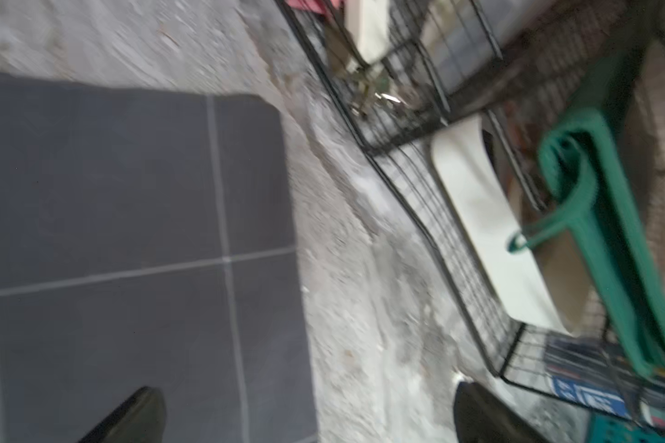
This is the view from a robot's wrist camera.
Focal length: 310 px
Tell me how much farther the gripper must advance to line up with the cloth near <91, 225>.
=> 6.1 centimetres
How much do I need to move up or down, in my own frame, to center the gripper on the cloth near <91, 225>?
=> up: 2.3 centimetres
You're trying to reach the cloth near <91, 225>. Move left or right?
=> left
